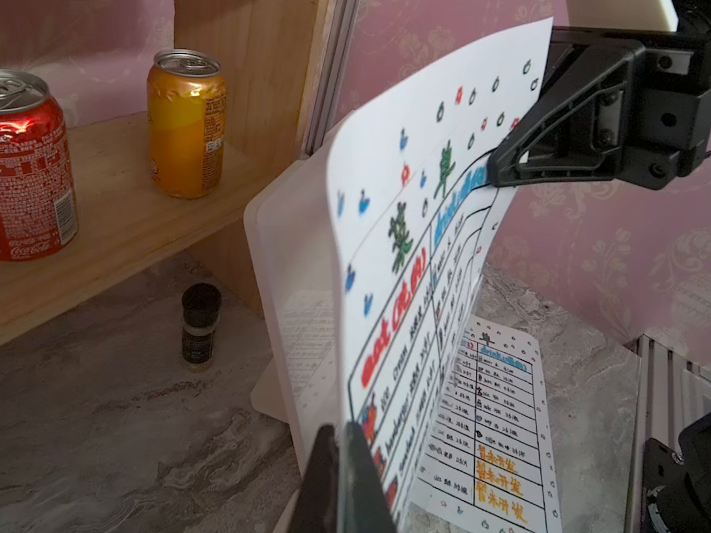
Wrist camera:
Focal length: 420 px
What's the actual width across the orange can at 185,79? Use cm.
6.1

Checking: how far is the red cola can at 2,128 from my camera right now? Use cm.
24.5

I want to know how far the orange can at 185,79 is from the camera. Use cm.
33.5

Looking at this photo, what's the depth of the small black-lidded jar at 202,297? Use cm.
45.7

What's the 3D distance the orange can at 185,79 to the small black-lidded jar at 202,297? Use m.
0.226

